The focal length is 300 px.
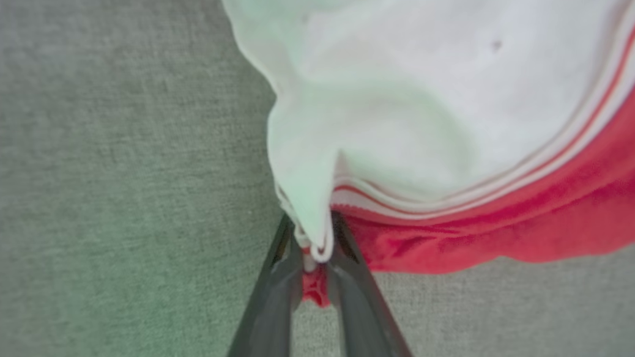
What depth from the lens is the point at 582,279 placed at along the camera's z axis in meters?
0.117

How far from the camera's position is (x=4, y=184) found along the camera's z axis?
88 millimetres

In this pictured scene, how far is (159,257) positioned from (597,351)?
0.182 m

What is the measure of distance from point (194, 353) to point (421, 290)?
0.278 feet

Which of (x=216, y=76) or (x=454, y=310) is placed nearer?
(x=216, y=76)

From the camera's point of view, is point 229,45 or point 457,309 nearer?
point 229,45

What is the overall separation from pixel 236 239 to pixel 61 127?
0.060m

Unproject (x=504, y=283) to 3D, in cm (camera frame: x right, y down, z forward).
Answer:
(7.0, 4.0, 11.3)

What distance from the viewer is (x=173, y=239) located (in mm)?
95

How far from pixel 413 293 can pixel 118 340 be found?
0.347 feet

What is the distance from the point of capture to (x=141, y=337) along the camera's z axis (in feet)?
0.342

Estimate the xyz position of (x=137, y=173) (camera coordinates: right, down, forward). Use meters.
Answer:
(-0.053, -0.001, 0.089)

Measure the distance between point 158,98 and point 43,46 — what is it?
0.114ft

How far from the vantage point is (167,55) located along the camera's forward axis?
0.268ft

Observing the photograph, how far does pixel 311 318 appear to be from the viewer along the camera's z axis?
0.340 ft

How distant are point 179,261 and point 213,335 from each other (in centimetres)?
3.1

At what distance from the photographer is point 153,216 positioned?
92 millimetres

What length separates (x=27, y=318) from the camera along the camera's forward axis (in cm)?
10.0

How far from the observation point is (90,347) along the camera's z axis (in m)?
0.105

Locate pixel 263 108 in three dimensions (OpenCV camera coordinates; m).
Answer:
(-0.016, -0.021, 0.088)
